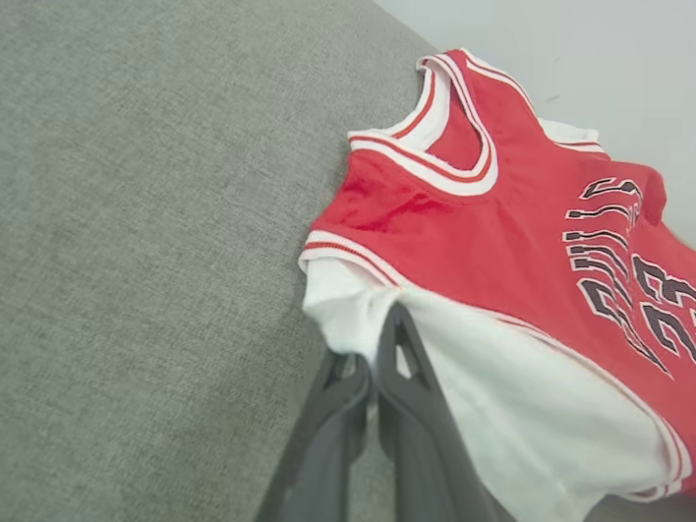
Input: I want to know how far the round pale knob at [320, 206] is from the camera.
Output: Not in frame
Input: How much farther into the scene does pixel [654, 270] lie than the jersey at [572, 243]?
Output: 0.059 metres
